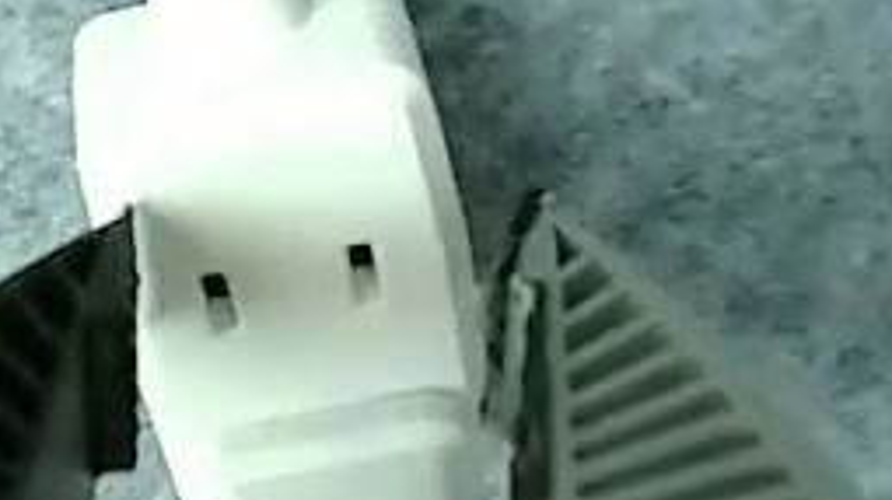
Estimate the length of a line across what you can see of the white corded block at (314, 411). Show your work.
True span ≈ 2.6 cm
Edge pixels: (163, 449), (479, 370)
Apparent span = sqrt((479 - 163)^2 + (449 - 370)^2) = 326 px
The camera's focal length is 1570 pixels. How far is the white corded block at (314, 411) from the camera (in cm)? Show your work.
Distance = focal length * true span / apparent span = 1570 * 2.6 / 326 = 12.5 cm
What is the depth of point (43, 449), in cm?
10.7
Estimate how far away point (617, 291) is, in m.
0.12
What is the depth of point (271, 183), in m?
0.12
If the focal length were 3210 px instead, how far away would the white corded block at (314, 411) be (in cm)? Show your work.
Distance = focal length * true span / apparent span = 3210 * 2.6 / 326 = 25.6 cm
